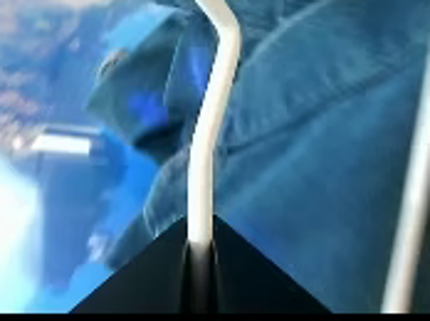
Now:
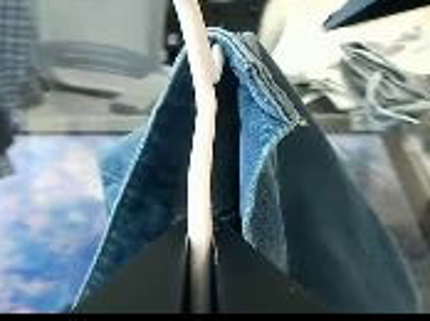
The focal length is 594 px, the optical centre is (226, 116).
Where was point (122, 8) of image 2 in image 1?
out of view
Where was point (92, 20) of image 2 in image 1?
out of view
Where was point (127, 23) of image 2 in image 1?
out of view
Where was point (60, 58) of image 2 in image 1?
out of view
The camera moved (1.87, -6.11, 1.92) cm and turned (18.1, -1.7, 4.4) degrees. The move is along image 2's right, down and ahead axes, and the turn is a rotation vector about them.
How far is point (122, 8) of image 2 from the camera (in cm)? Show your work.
In image 1: out of view, so can't triangulate
Depth ≈ 173.3 cm
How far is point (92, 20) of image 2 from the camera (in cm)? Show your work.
In image 1: out of view, so can't triangulate
Depth ≈ 179.2 cm
